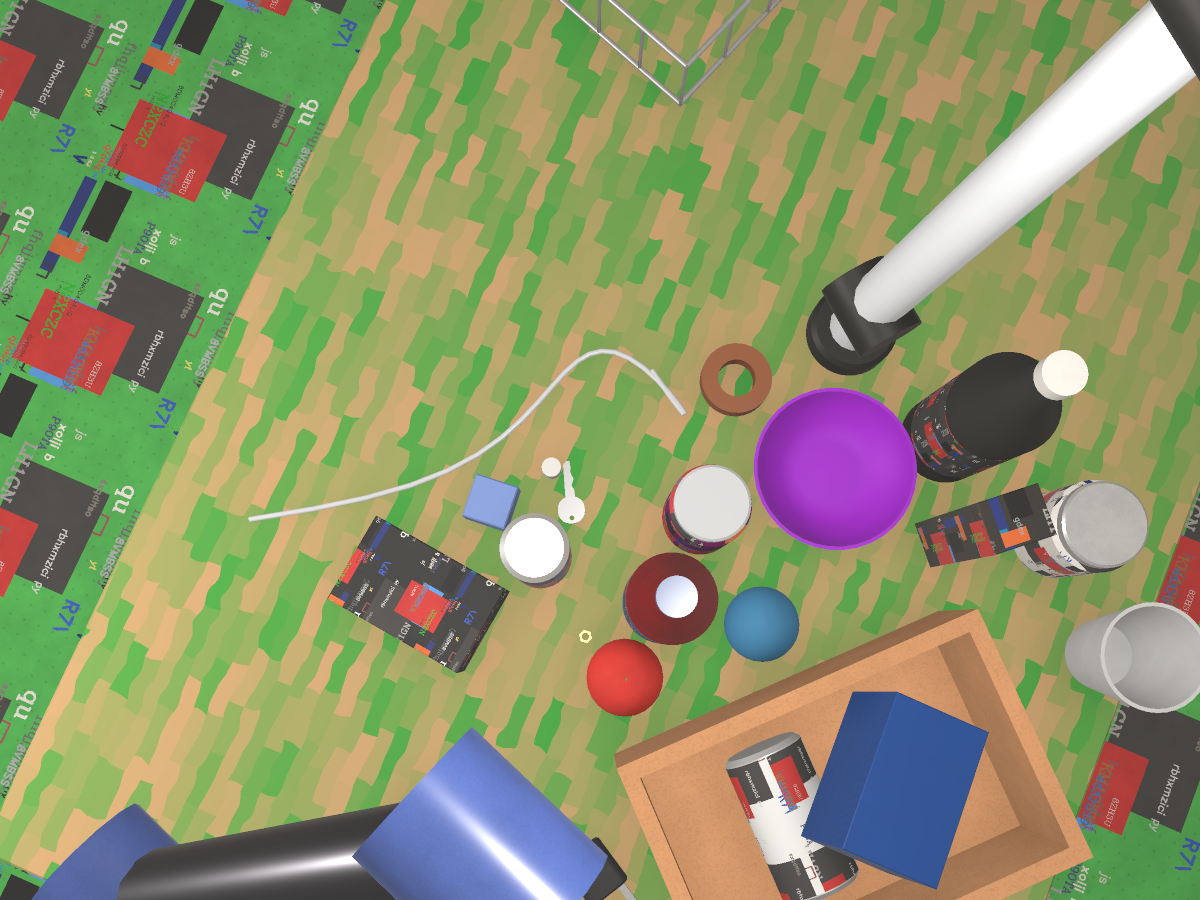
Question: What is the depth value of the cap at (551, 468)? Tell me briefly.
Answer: From where the picture was taken, the cap at (551, 468) is about 1145 millimetres away.

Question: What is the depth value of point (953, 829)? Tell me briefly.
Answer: From where the picture was taken, point (953, 829) is about 984 millimetres away.

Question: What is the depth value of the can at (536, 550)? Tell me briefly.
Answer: From where the picture was taken, the can at (536, 550) is about 1020 millimetres away.

